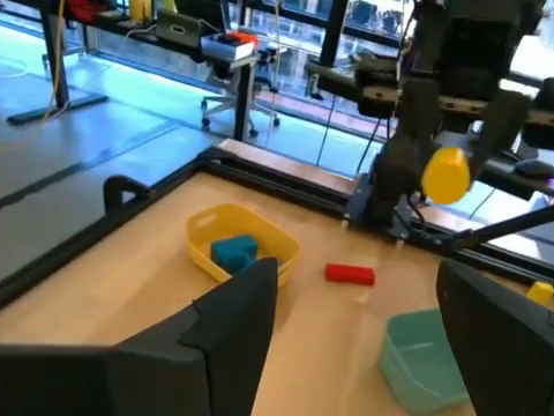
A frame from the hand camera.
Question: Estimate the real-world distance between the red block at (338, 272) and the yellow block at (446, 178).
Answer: About 0.289 m.

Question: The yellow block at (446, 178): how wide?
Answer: About 0.038 m.

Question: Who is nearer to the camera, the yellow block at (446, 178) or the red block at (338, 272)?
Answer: The yellow block.

